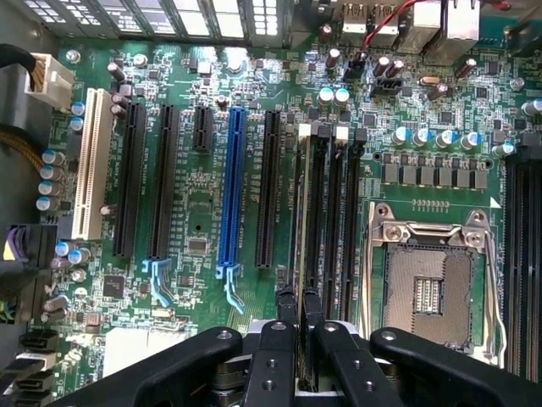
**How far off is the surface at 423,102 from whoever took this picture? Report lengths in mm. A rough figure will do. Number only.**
199

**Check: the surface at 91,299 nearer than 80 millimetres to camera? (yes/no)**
no

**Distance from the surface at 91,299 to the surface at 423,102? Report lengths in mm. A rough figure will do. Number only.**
229

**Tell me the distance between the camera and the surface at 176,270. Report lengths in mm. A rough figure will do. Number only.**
195

